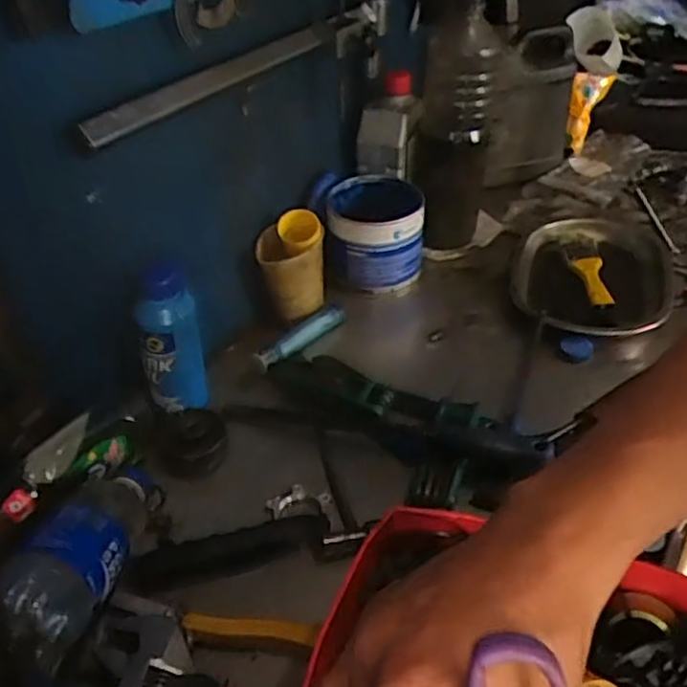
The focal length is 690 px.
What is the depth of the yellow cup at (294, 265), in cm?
67.9
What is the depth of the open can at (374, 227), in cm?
75.3
